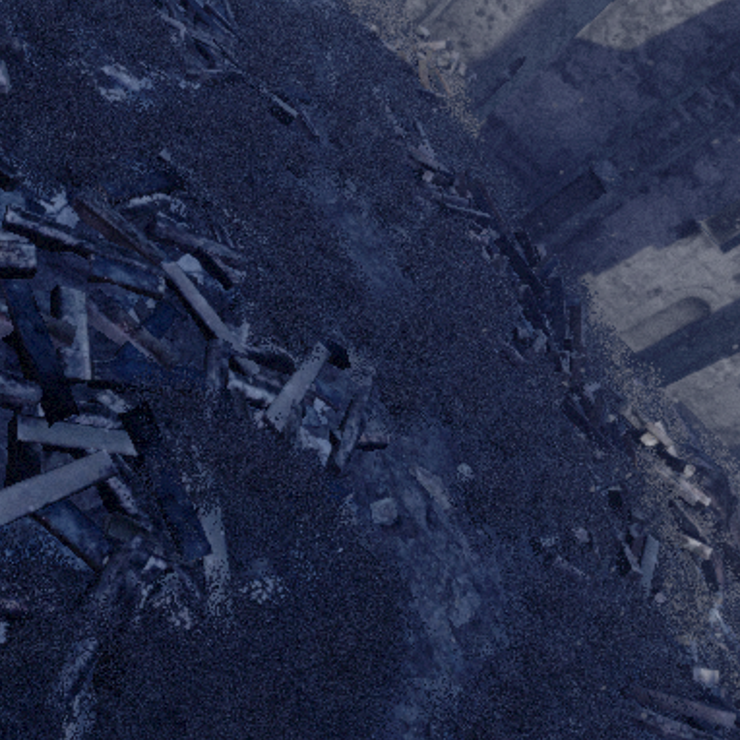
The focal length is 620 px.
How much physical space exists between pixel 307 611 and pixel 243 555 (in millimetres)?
762

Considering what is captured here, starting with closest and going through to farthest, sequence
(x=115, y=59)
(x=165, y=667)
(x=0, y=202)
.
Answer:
(x=165, y=667) < (x=0, y=202) < (x=115, y=59)

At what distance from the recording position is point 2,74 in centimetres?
477

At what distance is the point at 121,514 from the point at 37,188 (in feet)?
9.60

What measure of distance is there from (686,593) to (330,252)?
23.3ft

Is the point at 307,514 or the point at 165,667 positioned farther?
the point at 307,514

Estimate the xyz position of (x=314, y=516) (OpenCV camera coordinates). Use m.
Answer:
(-0.49, 1.22, 5.15)

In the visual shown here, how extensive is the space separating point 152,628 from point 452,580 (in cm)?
353

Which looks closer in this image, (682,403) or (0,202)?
(0,202)

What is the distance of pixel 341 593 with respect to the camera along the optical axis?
194 inches

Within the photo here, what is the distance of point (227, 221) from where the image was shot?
6.40 m

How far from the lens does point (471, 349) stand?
29.0ft

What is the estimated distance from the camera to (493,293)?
401 inches

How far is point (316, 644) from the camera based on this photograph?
4.39 meters

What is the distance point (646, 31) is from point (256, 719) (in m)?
15.7

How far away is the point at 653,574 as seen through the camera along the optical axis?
32.6 ft

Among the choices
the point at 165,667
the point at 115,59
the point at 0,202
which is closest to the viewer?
the point at 165,667

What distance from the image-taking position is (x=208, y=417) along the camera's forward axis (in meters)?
4.96

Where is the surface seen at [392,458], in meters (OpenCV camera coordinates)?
(0.20, 0.95, 6.80)

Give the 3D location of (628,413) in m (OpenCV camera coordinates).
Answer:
(4.61, 0.79, 12.14)

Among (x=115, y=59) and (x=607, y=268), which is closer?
(x=115, y=59)

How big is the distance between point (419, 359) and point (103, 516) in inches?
190

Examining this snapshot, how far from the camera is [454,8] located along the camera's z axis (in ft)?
59.1
